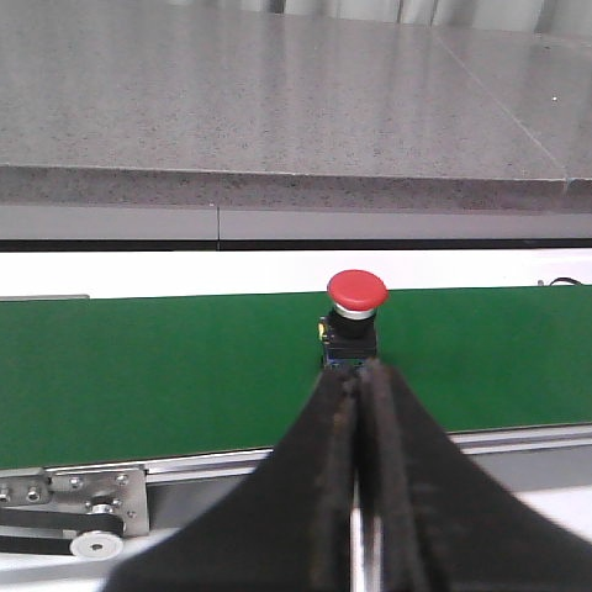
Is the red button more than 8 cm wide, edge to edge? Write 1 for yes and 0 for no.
0
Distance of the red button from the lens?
38 cm.
